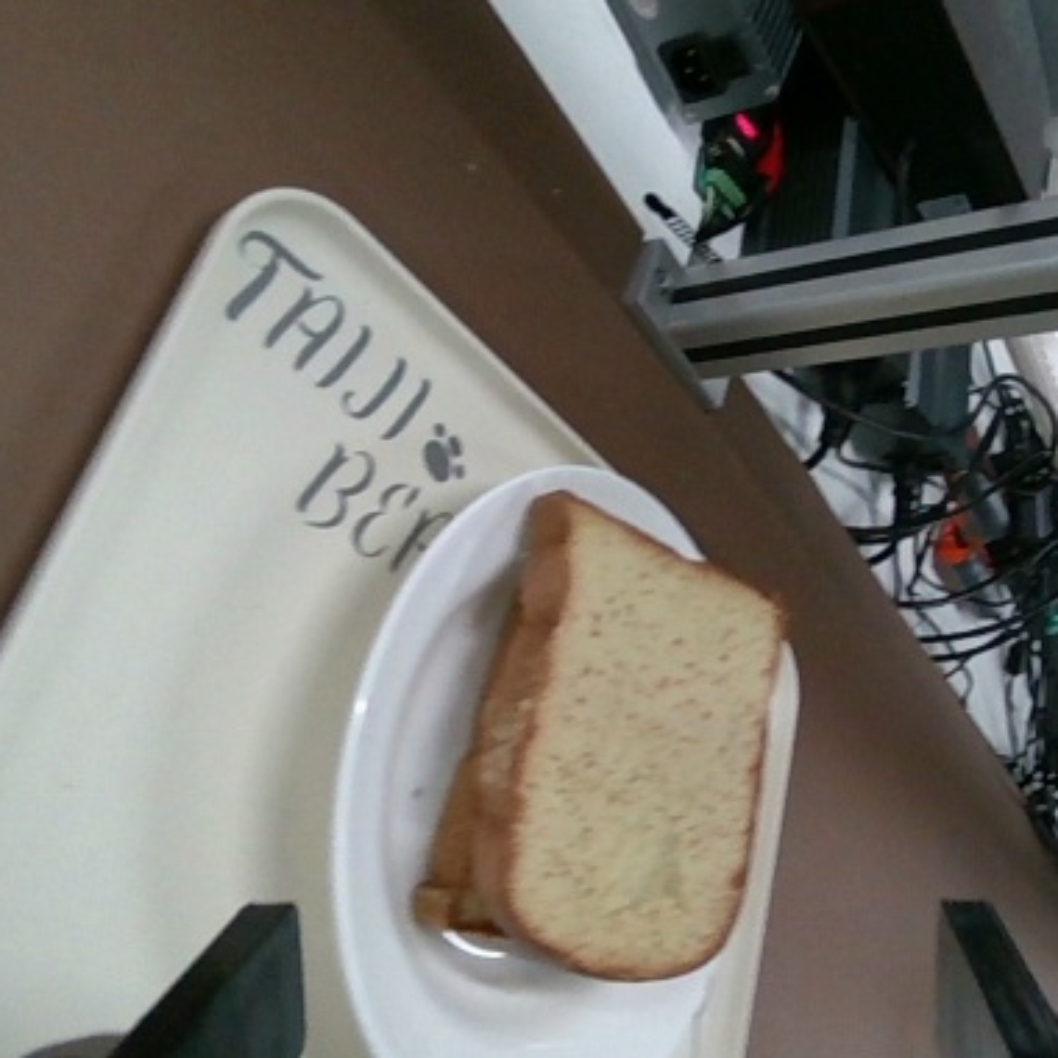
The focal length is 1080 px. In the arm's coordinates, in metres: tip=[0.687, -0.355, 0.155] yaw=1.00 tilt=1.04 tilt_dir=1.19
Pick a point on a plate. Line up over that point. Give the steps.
Plate: at (510, 1053)
Spot straight below the gripper: (50, 826)
Error right in the image ≈ 0.139 m
Error up in the image ≈ -0.098 m
Image right, in the arm's axes = (cos(yaw), sin(yaw)) = (cos(1.00), sin(1.00)) = (0.540, 0.841)
Image up, in the arm's axes = (-sin(yaw), cos(yaw)) = (-0.841, 0.540)
Move = error right * image right + error up * image up = 0.139 * (0.540, 0.841) + (-0.098) * (-0.841, 0.540) = (0.157, 0.064) m
Target = tip + move = (0.687, -0.355) + (0.157, 0.064) = (0.844, -0.291) m
Distance to move = sqrt(0.157^2 + 0.064^2) = 0.170 m
Lined up before moving (within 0.02 m)? 0.170 >= 0.02, so no
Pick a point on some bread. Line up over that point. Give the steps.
Bread: at (591, 845)
Spot straight below the gripper: (50, 826)
Error right in the image ≈ 0.137 m
Error up in the image ≈ -0.026 m
Image right, in the arm's axes = (cos(yaw), sin(yaw)) = (cos(1.00), sin(1.00)) = (0.540, 0.841)
Image up, in the arm's axes = (-sin(yaw), cos(yaw)) = (-0.841, 0.540)
Move = error right * image right + error up * image up = 0.137 * (0.540, 0.841) + (-0.026) * (-0.841, 0.540) = (0.096, 0.101) m
Target = tip + move = (0.687, -0.355) + (0.096, 0.101) = (0.783, -0.254) m
Distance to move = sqrt(0.096^2 + 0.101^2) = 0.139 m
Lined up before moving (within 0.02 m)? 0.139 >= 0.02, so no
